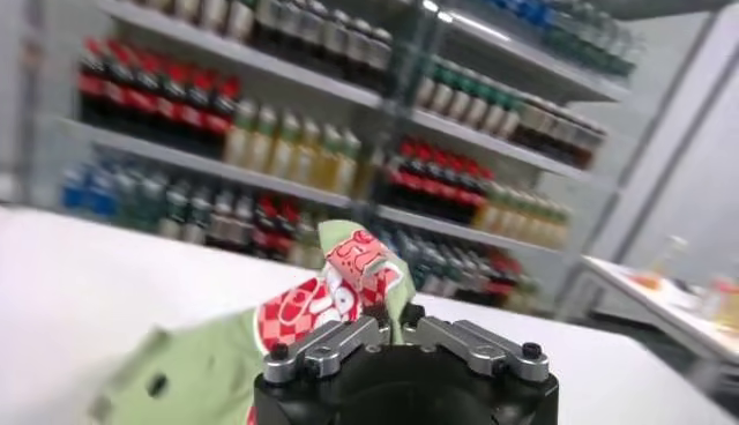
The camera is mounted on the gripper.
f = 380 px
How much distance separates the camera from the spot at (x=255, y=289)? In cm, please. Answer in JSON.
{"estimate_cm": 53.6}
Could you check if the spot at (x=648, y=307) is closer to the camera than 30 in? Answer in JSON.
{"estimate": false}
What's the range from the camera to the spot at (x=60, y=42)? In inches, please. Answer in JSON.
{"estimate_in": 49.4}
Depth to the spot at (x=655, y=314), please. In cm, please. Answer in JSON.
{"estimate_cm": 119.2}
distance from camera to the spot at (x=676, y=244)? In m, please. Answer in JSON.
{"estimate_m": 1.401}
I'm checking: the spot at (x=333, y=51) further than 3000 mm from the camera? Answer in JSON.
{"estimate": false}
